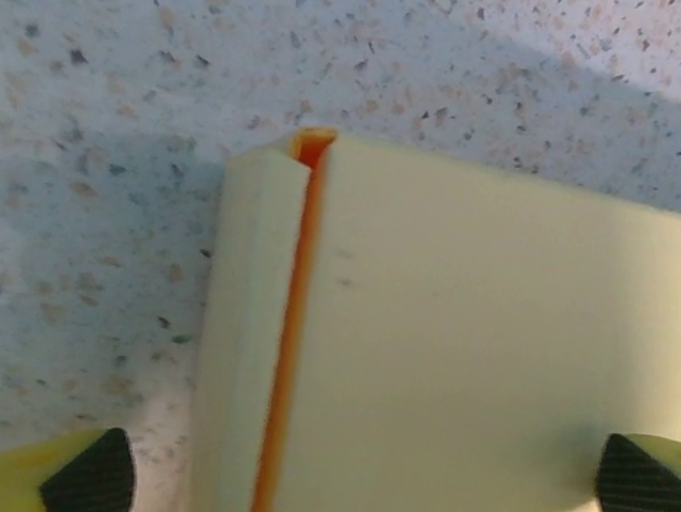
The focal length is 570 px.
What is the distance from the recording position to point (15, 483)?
7.2cm

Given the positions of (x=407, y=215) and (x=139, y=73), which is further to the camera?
(x=139, y=73)

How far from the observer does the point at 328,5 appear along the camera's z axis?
11.1cm

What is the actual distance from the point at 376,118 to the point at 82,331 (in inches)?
2.73

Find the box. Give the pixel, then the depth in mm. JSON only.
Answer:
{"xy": [474, 371], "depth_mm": 83}

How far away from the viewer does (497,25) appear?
0.13 m

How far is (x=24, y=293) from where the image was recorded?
9.7cm

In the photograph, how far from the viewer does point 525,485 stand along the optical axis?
8.9 cm

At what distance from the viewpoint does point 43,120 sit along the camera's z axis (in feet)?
0.31

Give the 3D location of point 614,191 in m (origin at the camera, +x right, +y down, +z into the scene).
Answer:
(0.070, -0.016, 0.143)

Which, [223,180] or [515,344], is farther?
[223,180]

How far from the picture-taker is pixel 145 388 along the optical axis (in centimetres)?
10.5

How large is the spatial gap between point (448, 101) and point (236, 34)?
4.7cm

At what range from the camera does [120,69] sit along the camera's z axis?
99mm

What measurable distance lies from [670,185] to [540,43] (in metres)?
0.06

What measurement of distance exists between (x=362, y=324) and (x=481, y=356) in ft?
0.07

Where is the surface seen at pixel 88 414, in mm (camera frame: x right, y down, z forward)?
(-45, 28, 102)
